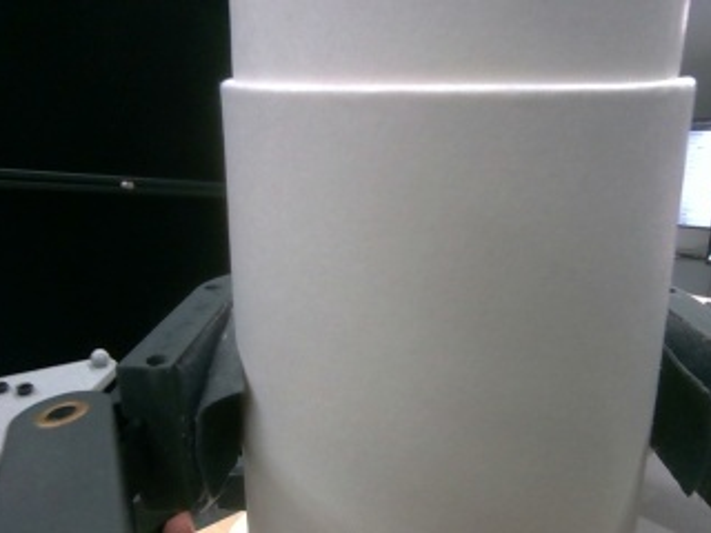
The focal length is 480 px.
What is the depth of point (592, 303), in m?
0.06
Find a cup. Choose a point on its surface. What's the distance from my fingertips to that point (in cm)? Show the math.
Where the fingertips would meet: at (423, 303), depth ≈ 11.2 cm
Cup: at (454, 300), depth ≈ 5.3 cm
Forward = object depth - fingertip depth = 5.3 - 11.2 = -5.9 cm
Right of the fingertips ≈ -0.1 cm
Down from the fingertips ≈ -0.5 cm
Straight-line distance = √(forward² + right² + down²) = √((-5.9)² + (-0.1)² + (-0.5)²) = 5.9 cm
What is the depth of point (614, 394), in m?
0.06
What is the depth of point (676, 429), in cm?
7.7
